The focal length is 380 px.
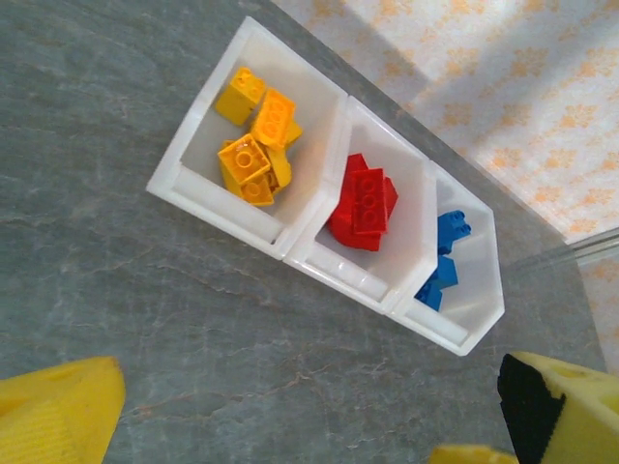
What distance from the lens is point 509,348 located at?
0.525m

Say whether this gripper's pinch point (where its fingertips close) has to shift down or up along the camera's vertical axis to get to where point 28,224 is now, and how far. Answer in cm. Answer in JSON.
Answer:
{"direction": "up", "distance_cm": 4.0}

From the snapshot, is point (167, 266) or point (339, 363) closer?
point (167, 266)

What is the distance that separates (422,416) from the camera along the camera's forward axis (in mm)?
380

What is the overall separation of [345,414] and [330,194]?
0.624ft

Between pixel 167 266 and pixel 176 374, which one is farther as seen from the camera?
pixel 167 266

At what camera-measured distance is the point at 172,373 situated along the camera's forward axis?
26.1 cm

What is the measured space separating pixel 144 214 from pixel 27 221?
7.5cm

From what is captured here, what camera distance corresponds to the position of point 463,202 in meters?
0.461

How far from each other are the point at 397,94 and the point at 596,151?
0.381 m

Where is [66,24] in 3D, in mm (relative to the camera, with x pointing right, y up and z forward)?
(-201, 176, 318)

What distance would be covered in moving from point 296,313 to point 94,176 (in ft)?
0.647

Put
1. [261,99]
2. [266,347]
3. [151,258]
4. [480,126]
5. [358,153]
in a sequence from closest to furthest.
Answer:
[151,258]
[266,347]
[261,99]
[358,153]
[480,126]

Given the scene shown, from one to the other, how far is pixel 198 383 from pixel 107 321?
2.98 inches

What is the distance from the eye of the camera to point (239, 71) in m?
0.357

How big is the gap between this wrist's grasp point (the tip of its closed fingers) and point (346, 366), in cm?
27.4

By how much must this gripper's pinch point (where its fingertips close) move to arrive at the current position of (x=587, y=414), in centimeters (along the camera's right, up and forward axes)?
(4.7, 0.4, -2.9)

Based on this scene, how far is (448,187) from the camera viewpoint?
445 mm

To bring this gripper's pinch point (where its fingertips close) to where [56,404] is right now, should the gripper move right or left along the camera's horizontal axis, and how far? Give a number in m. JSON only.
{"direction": "left", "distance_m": 0.049}

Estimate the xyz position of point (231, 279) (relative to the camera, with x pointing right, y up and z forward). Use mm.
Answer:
(-61, -39, 316)

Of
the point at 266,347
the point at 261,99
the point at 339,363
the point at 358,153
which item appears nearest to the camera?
the point at 266,347

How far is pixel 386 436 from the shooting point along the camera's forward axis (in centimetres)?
34.5

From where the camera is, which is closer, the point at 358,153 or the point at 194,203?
the point at 194,203

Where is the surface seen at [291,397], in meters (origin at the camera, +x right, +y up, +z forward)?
(-0.010, -0.133, 0.306)

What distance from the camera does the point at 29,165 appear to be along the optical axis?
0.259m

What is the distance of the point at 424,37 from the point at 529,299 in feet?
1.463

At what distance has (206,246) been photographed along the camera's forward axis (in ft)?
1.031
